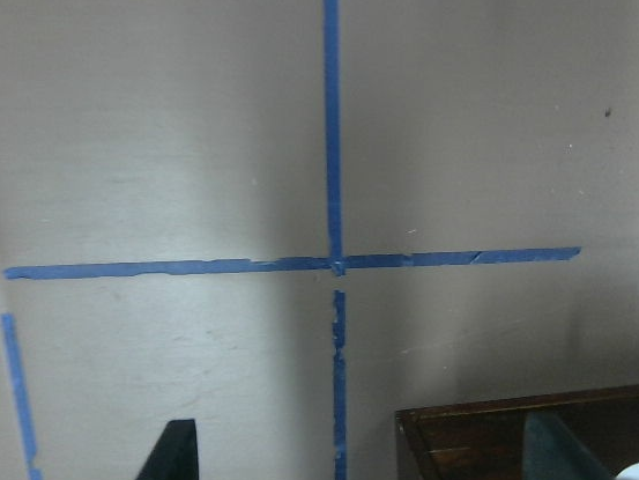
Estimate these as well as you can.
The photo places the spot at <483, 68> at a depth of 40.2 cm.
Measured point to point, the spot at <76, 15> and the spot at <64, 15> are 0.9 cm apart.
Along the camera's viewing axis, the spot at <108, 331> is 42.8 cm out.
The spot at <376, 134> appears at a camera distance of 40.8 cm.
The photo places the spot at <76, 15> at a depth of 38.0 cm.
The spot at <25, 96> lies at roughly 39.0 cm from the camera.
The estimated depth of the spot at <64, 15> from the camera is 38.0 cm.
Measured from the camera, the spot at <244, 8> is 38.6 cm away.
